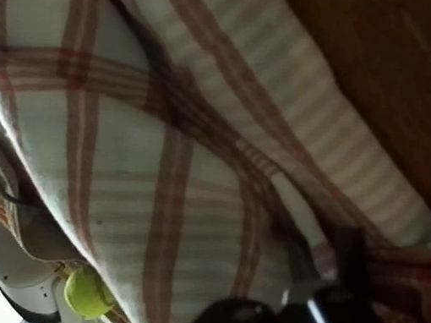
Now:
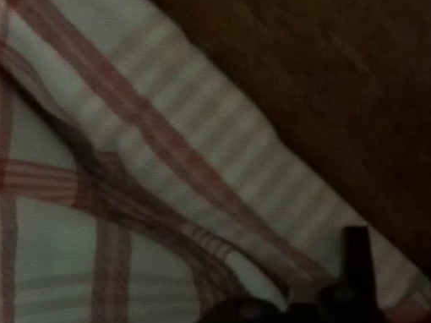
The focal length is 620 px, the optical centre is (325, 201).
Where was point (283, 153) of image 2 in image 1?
[338, 98]
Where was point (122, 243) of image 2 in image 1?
[185, 150]
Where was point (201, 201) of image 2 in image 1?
[258, 128]
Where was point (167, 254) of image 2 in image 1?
[221, 164]
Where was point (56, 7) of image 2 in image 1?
out of view
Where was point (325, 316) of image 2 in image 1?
on the gripper
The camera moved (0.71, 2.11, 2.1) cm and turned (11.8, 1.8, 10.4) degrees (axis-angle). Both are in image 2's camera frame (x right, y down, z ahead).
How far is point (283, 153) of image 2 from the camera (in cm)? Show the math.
In image 1: (338, 98)
Lens distortion: small
Corrected for the turn = (338, 98) rotated by (-11.8, -1.8, -10.4) degrees = (311, 227)
Shift in y = 227 - 153 = 74 px
Pixels from centre = 227 - 201 = 26 px
Depth = (focal length * move down - pixels from centre * move ahead) / shift = (620 * 2.11 - 26 * 2.1) / 74 = (1308.2 - 54.6) / 74 = 1253.6 / 74 = 16.9 cm
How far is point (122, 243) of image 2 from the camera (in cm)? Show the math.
In image 1: (185, 150)
Lens distortion: small
Corrected for the turn = (185, 150) rotated by (-11.8, -1.8, -10.4) degrees = (168, 306)
Shift in y = 306 - 243 = 63 px
Pixels from centre = 306 - 201 = 105 px
Depth = (focal length * move down - pixels from centre * move ahead) / shift = (620 * 2.11 - 105 * 2.1) / 63 = (1308.2 - 220.5) / 63 = 1087.7 / 63 = 17.3 cm
